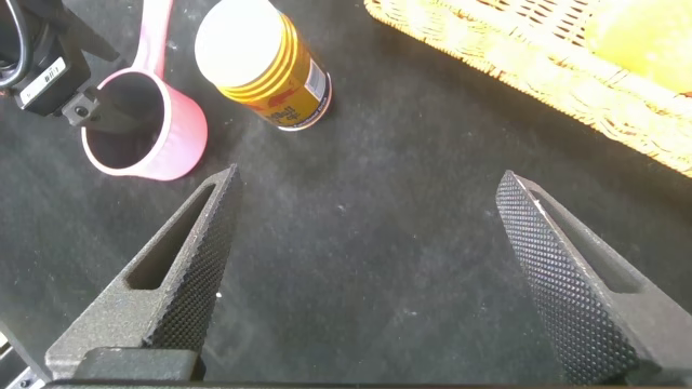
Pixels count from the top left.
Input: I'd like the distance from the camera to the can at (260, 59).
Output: 20.6 centimetres from the camera.
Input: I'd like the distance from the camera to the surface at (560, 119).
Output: 23.6 centimetres from the camera.
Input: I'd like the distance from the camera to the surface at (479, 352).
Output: 23.9 centimetres from the camera.
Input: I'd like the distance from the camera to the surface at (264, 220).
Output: 29.5 centimetres from the camera.
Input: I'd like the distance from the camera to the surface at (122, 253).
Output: 33.4 centimetres from the camera.
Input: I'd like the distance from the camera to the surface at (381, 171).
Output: 27.0 centimetres from the camera.
